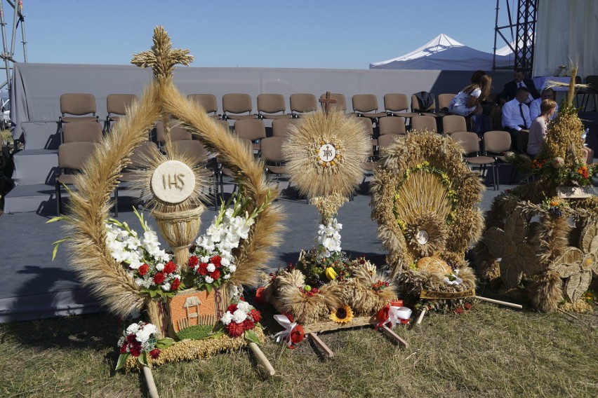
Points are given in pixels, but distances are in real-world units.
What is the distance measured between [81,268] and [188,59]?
134 cm

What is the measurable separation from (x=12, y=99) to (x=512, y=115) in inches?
336

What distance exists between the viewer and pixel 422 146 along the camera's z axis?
3.87m

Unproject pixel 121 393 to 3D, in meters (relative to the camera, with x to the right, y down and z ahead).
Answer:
(-0.97, 1.06, 2.78)

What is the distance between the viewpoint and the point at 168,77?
3.03 meters

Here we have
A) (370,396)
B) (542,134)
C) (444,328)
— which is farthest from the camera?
(542,134)

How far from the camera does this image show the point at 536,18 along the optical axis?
13484 millimetres

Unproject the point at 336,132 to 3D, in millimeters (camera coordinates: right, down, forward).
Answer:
(264, -466, 3584)

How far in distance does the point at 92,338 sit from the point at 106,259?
78cm

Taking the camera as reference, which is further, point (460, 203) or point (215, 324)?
point (460, 203)

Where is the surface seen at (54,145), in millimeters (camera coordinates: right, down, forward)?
(-4033, -885, 8406)

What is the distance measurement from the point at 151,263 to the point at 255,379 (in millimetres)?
912

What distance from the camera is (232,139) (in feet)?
10.5

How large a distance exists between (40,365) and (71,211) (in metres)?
0.97

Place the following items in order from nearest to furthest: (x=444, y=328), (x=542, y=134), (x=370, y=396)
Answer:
(x=370, y=396) < (x=444, y=328) < (x=542, y=134)

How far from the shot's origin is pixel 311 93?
1059 centimetres

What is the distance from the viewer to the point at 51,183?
737 centimetres

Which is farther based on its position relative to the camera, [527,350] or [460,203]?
[460,203]

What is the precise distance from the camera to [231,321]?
3199 mm

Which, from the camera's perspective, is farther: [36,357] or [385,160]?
[385,160]

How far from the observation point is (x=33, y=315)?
359 centimetres

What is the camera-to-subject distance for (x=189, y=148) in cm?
582

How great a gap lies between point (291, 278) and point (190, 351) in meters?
0.85
